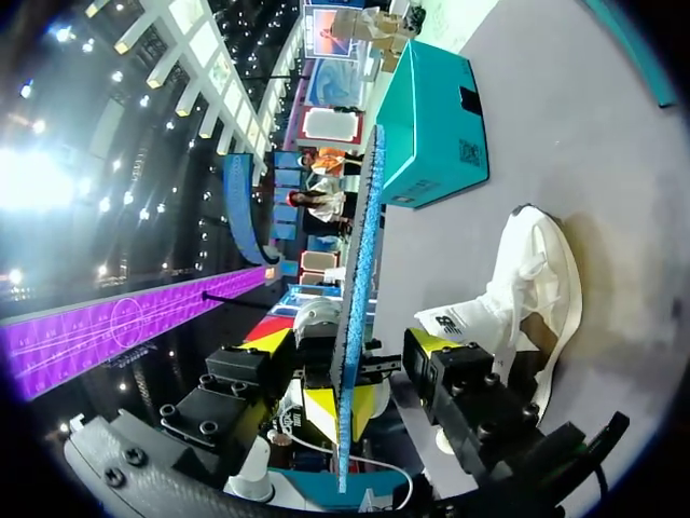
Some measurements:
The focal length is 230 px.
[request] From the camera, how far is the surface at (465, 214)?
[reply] 396 millimetres
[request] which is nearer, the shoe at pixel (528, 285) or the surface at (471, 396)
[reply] the surface at (471, 396)
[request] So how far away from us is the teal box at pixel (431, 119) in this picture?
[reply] 301 millimetres
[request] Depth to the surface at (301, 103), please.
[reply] 7081 millimetres
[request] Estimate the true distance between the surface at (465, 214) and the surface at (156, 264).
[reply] 6775 millimetres
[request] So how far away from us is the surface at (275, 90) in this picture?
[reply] 6899 millimetres
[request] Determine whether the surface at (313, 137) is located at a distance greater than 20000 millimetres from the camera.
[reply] no
